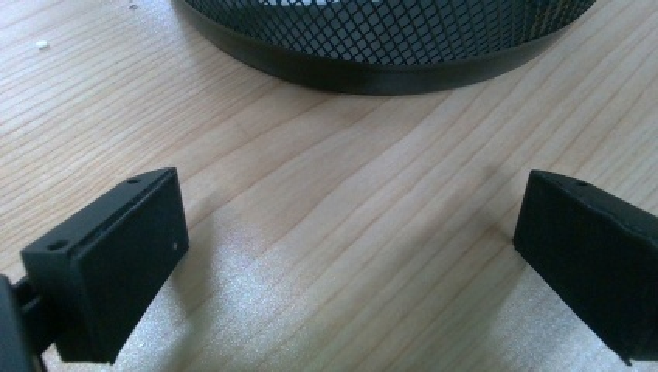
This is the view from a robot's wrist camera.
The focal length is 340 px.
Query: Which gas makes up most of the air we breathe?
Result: Nitrogen makes up most of the air we breathe.
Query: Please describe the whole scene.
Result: Two dark gripper fingers reach in from the left and right sides over a light wooden surface. A round black mesh container sits at the top of the view, partly cut off by the edge. A small white speck lies on the surface near the upper left.
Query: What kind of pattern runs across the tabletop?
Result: Wood grain lines
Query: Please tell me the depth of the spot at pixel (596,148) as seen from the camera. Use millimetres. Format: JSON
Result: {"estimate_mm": 142}
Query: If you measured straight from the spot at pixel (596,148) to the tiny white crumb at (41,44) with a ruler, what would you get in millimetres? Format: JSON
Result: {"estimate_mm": 259}
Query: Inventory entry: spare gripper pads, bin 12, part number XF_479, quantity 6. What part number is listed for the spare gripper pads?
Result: The part number listed is XF_479.
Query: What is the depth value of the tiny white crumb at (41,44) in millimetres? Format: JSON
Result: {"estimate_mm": 162}
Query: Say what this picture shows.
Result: The picture shows the black fingers of a gripper held open over a pale wood-look table, with part of a black mesh container beyond them.
